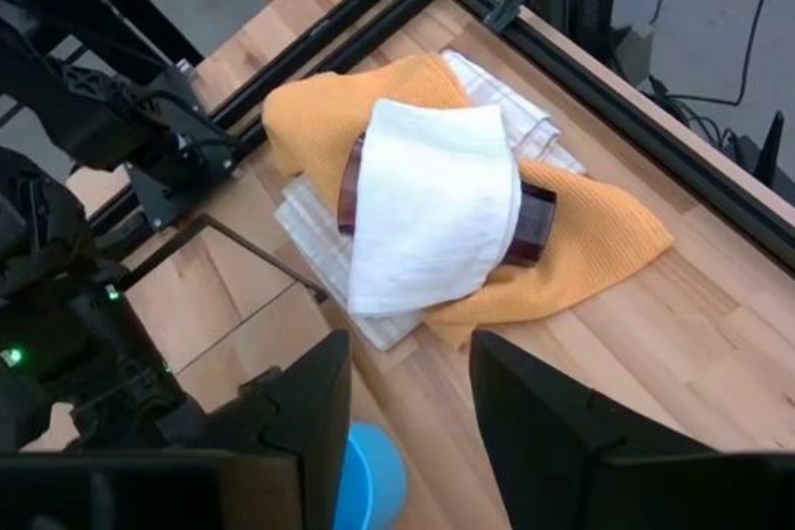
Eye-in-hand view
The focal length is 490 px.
right or left: where does the yellow cloth near <609, 238> have to go to get to the white cloth near <437, 193>?

Left

Please say whether the white cloth near <437, 193> is too wide for gripper fingers that open to 5 cm. (yes/no)

Yes

